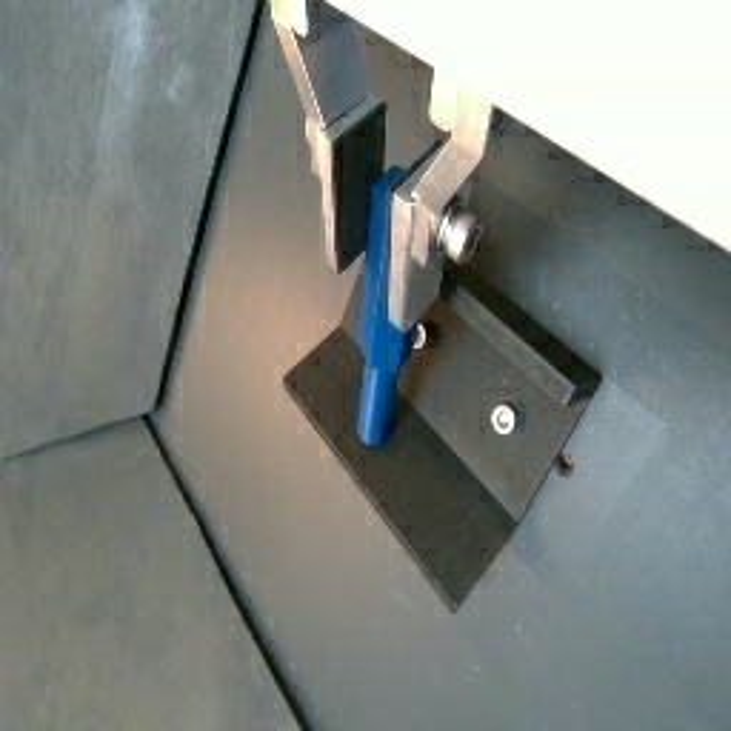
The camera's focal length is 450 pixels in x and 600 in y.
Input: Need depth of the spot at pixel (x=364, y=167) from the camera. Report lengths in centimetres. No need to be exact. Number only.
Output: 14
Input: Tell me which of the spot at pixel (x=155, y=695) and the spot at pixel (x=649, y=409) sits nearer to the lens.
Output: spot at pixel (x=649, y=409)
Input: Does the spot at pixel (x=107, y=395) lie farther from the camera than the spot at pixel (x=455, y=286)? True or false?
Output: true
Input: Compare the depth of the spot at pixel (x=47, y=452) and the spot at pixel (x=147, y=92). Which is farther?
Output: spot at pixel (x=47, y=452)
Input: Straight-line distance, the spot at pixel (x=455, y=286) to the spot at pixel (x=649, y=409)? Report lengths in centimetres. No need to be exact. Number only.
Output: 8
